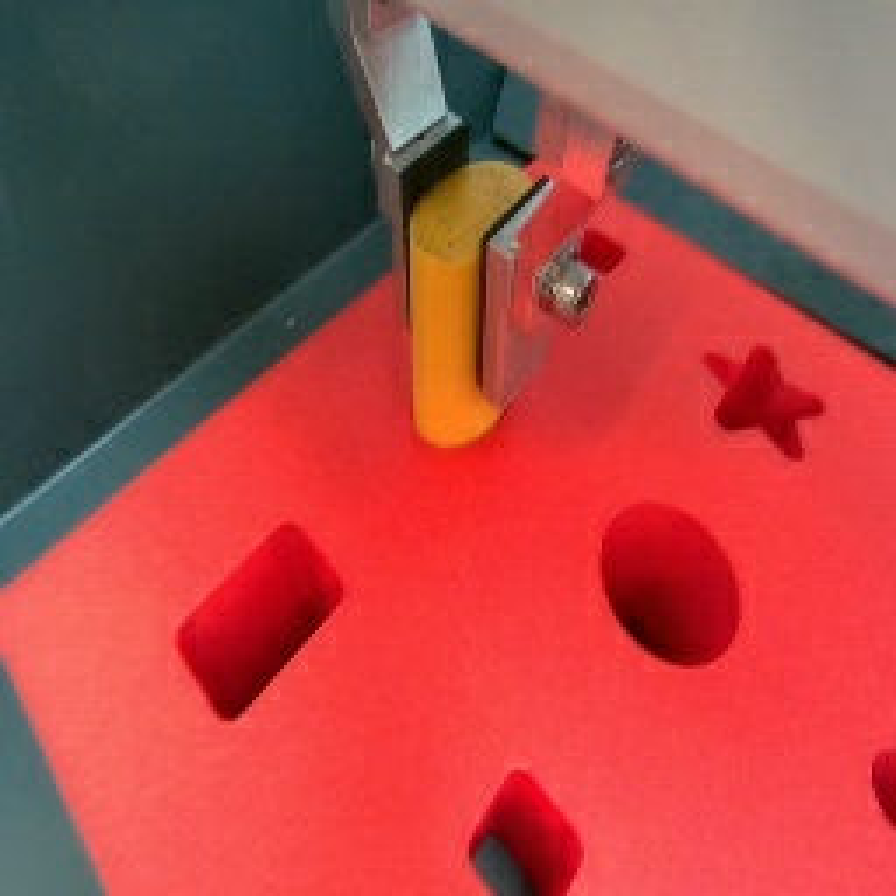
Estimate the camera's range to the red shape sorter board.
Approximately 0.123 m.

